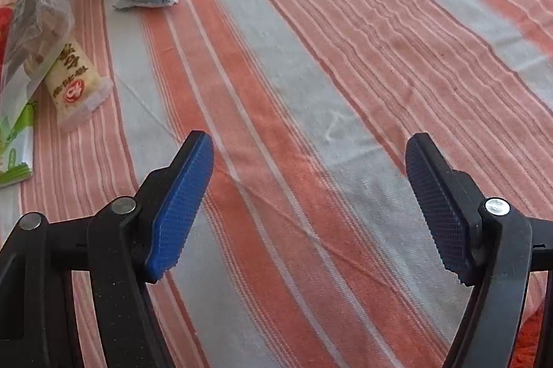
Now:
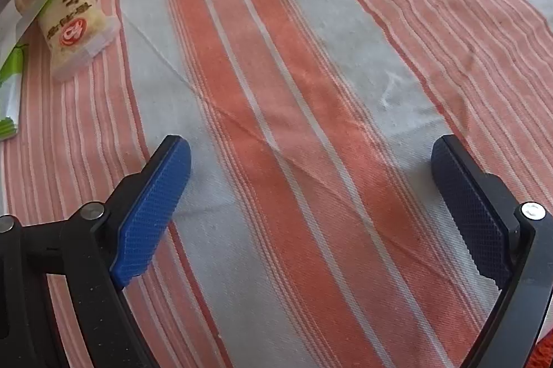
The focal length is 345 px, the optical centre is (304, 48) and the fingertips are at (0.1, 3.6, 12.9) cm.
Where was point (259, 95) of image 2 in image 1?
[225, 137]
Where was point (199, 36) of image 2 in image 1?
[177, 90]
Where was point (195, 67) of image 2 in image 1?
[174, 116]
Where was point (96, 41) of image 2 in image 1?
[94, 98]
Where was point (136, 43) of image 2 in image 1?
[126, 98]
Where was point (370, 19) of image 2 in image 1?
[318, 66]
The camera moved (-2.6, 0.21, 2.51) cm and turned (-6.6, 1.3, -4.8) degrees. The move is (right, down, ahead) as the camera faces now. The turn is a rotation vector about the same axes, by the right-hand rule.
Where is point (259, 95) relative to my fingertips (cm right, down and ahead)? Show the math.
Same point in image 1: (225, 137)
Lens distortion: too large to triangulate
Estimated depth ~ 13.2 cm
Right of the camera = (x - centre x) * depth / focal length = (259 - 304) * 13.2 / 345 = -1.7 cm
Down from the camera = (y - centre y) * depth / focal length = (95 - 48) * 13.2 / 345 = 1.8 cm
Offset = (right, down, depth) - fingertips = (-1.7, 1.8, 13.2) - (0.1, 3.6, 12.9) = (-1.8, -1.8, 0.3) cm
Between the fingers? maybe
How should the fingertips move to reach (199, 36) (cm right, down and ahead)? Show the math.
Same point in image 1: (177, 90)
Lens distortion: too large to triangulate
Estimated depth ~ 14.9 cm
Right of the camera ~ -4.7 cm
Down from the camera ~ -0.5 cm
Offset = (right, down, depth) - fingertips = (-4.7, -0.5, 14.9) - (0.1, 3.6, 12.9) = (-4.8, -4.1, 2.0) cm
Between the fingers? no
